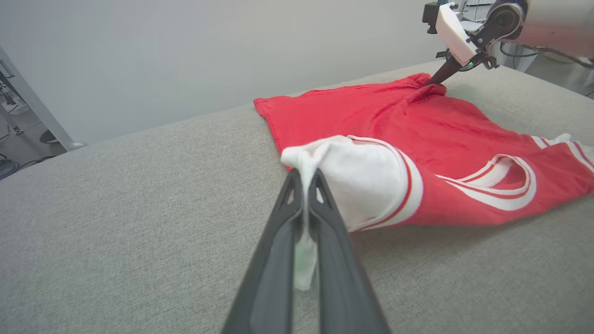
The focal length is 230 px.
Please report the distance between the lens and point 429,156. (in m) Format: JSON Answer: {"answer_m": 0.271}
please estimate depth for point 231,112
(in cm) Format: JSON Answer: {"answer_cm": 39.9}
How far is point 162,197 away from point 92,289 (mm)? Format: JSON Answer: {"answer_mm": 98}
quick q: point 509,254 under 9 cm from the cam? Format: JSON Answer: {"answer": false}
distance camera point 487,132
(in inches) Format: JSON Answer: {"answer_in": 11.8}
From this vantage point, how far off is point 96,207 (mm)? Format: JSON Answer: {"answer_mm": 242}
